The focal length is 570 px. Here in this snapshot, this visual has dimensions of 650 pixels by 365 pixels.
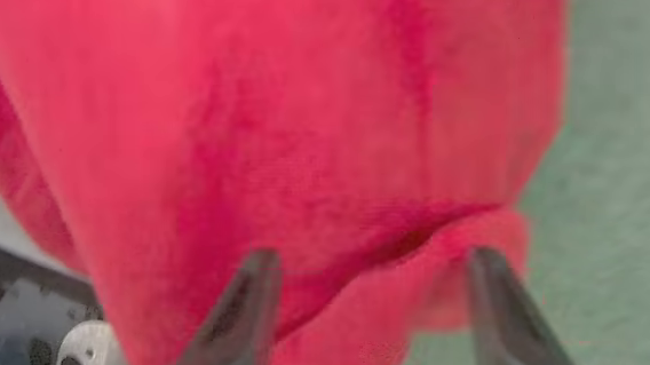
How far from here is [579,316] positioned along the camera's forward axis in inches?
5.39

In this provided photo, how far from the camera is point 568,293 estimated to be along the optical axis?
0.136 meters

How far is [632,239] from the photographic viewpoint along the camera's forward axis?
125 millimetres

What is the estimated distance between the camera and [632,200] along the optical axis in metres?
0.122

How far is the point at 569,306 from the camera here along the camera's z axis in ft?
0.448

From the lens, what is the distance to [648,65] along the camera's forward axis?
0.110 meters
